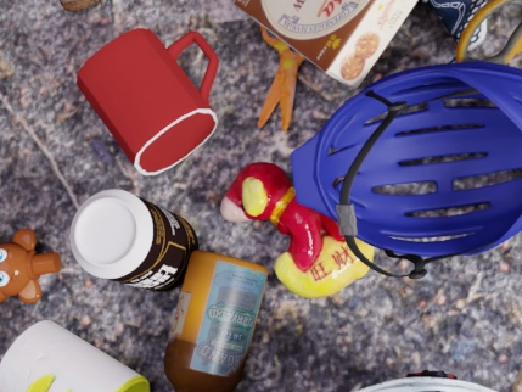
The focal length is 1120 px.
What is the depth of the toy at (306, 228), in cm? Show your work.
Edges: (240, 171), (343, 289)
True size ≈ 13.2 cm
Size in the image = √((343 - 240)² + (289 - 171)²) = 157 px
Depth = focal length · true size / size in the image = 1120 · 13.2 / 157 = 94.2 cm
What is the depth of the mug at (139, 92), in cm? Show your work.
Edges: (118, 35), (197, 148)
True size ≈ 12.0 cm
Size in the image = √((197 - 118)² + (148 - 35)²) = 138 px
Depth = focal length · true size / size in the image = 1120 · 12.0 / 138 = 97.4 cm
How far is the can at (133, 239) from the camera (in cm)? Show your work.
Edges: (74, 216), (186, 268)
True size ≈ 10.4 cm
Size in the image = √((186 - 74)² + (268 - 216)²) = 123 px
Depth = focal length · true size / size in the image = 1120 · 10.4 / 123 = 94.7 cm
